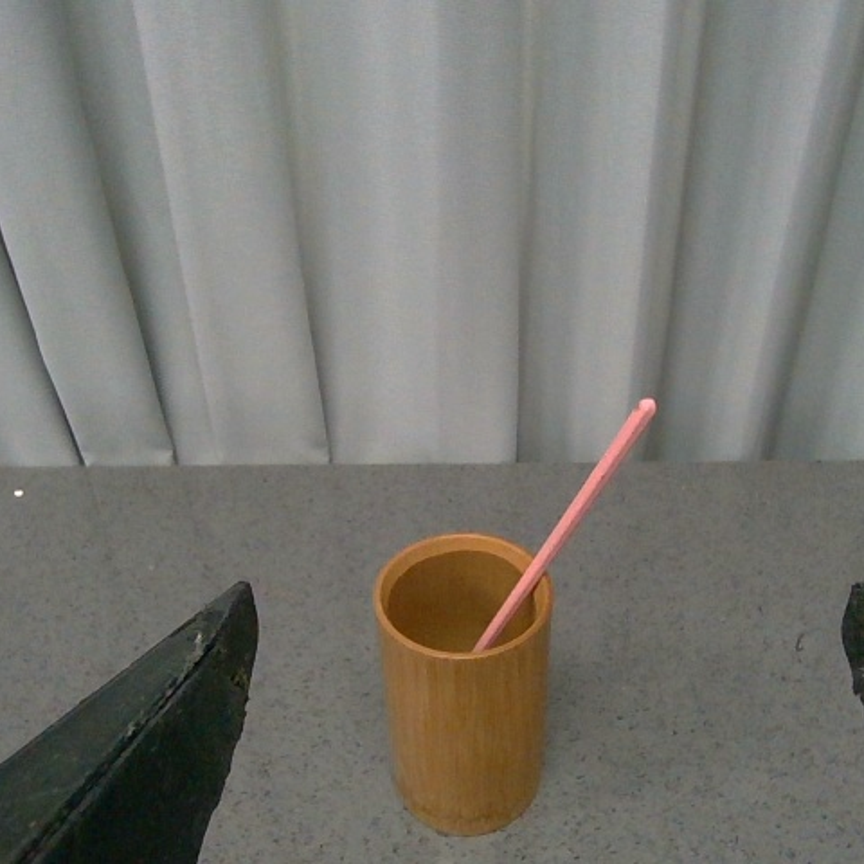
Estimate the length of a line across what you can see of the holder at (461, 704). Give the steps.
Physical size ≈ 7.2 cm
Edge pixels: (386, 684), (546, 684)
Size in the image = 546 - 386 = 160 px
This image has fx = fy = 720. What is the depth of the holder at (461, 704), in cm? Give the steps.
Depth = focal length · physical size / size in the image = 720 · 7.2 / 160 = 32.4 cm
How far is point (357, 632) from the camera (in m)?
0.472
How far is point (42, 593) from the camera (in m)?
0.503
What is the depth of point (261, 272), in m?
0.551
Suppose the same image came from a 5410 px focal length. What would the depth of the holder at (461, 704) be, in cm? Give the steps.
Depth = focal length · physical size / size in the image = 5410 · 7.2 / 160 = 243.4 cm
